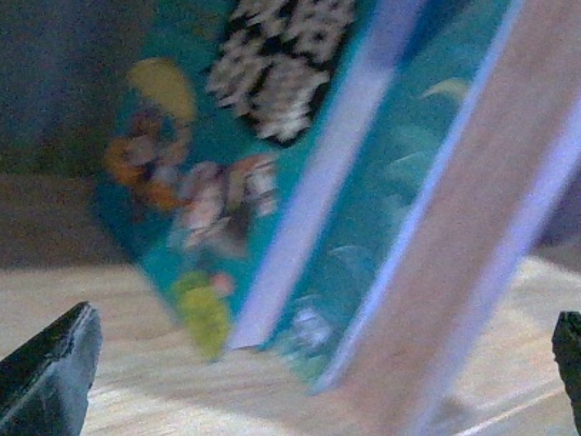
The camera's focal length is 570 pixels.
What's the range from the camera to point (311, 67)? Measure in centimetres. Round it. 26 cm
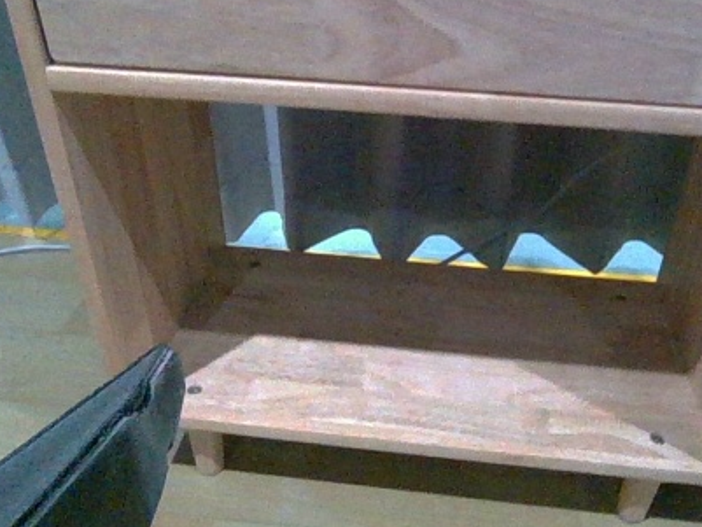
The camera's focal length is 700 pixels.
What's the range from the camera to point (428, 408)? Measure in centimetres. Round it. 71 cm
